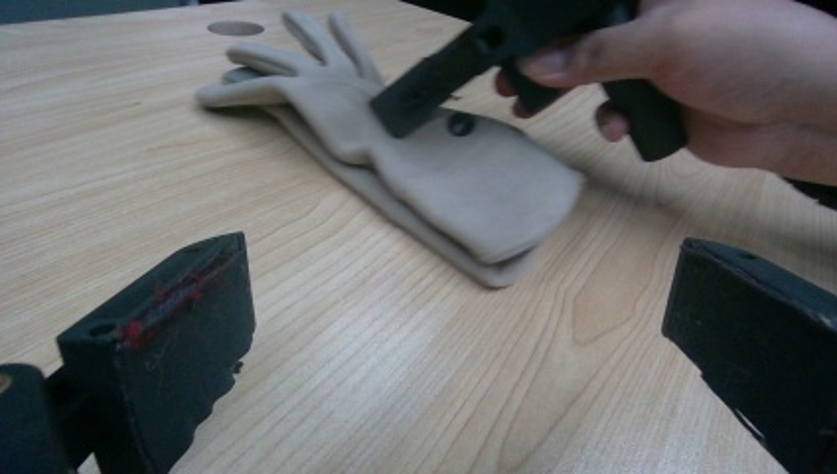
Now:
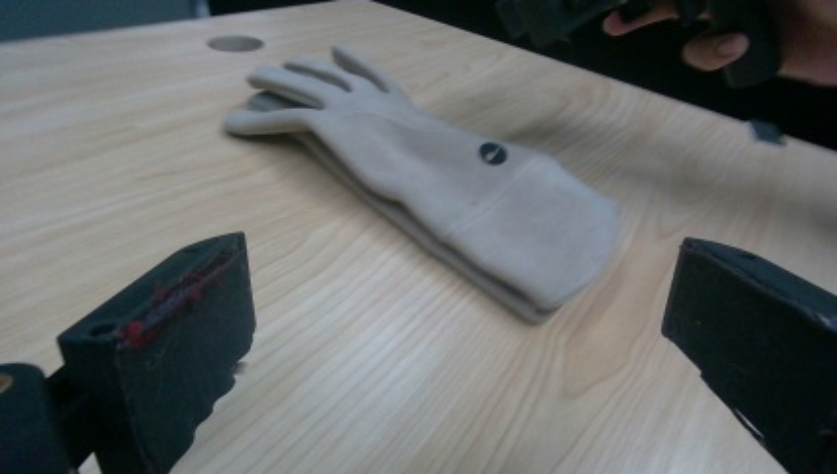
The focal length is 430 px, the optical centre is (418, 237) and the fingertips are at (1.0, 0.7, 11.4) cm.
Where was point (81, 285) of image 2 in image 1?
[98, 245]
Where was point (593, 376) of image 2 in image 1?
[602, 325]
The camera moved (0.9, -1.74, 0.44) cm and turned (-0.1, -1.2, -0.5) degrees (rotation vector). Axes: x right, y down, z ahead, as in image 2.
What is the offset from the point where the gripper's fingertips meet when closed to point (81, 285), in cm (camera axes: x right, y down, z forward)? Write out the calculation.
In image 1: (98, 245)
Lens distortion: small
Corrected for the turn = (98, 245) rotated by (0.1, 1.2, 0.5) degrees = (112, 241)
Parallax in y = 241 - 285 = -44 px
Pixels from centre = 241 - 237 = 4 px
Depth = (focal length × move down - pixels from centre × move ahead) / parallax = (430 × (-1.74) - 4 × 0.44) / (-44) = (-748.2 - 1.76) / (-44) = -749.96 / (-44) = 17.0 cm
Right of the camera ≈ -13.5 cm
Down from the camera ≈ 1.9 cm
Offset = (right, down, depth) - fingertips = (-13.5, 1.9, 17.0) - (1.0, 0.7, 11.4) = (-14.5, 1.2, 5.6) cm
Between the fingers? no
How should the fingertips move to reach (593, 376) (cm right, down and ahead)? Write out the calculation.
In image 1: (602, 325)
Lens distortion: small
Corrected for the turn = (602, 325) rotated by (0.1, 1.2, 0.5) degrees = (612, 327)
Parallax in y = 327 - 376 = -49 px
Pixels from centre = 327 - 237 = 90 px
Depth = (focal length × move down - pixels from centre × move ahead) / parallax = (430 × (-1.74) - 90 × 0.44) / (-49) = (-748.2 - 39.6) / (-49) = -787.8 / (-49) = 16.1 cm
Right of the camera = (x - centre x) × depth / focal length = (593 - 418) × 16.1 / 430 = 6.6 cm
Down from the camera = (y - centre y) × depth / focal length = (376 - 237) × 16.1 / 430 = 5.2 cm
Offset = (right, down, depth) - fingertips = (6.6, 5.2, 16.1) - (1.0, 0.7, 11.4) = (5.6, 4.5, 4.7) cm
Between the fingers? no
